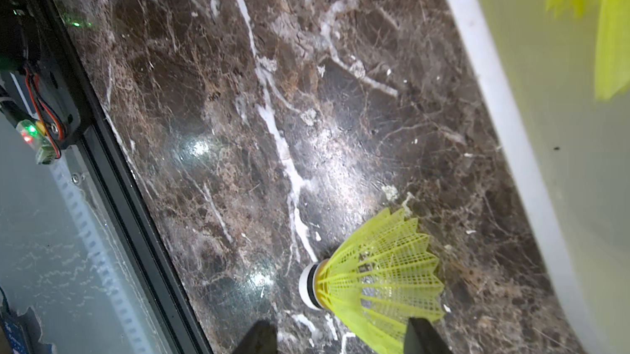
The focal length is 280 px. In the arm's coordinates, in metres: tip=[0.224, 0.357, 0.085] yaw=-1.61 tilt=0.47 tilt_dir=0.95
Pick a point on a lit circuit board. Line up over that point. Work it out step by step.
Lit circuit board: pixel (34, 137)
Spot straight below the gripper: (392, 244)
Offset right in the image ≈ -0.343 m
Offset up in the image ≈ 0.043 m
Image right, in the arm's axes = (cos(yaw), sin(yaw)) = (cos(-1.61), sin(-1.61)) = (-0.039, -0.999)
Image up, in the arm's axes = (-sin(yaw), cos(yaw)) = (0.999, -0.039)
Move = offset right × image right + offset up × image up = -0.343 × (-0.039, -0.999) + 0.043 × (0.999, -0.039) = (0.056, 0.341) m
New position = tip + move = (0.224, 0.357) + (0.056, 0.341) = (0.280, 0.698) m
Length of the move = √(0.056² + 0.341²) = 0.346 m
Lined up before moving (within 0.02 m)? 0.346 ≥ 0.02, so no
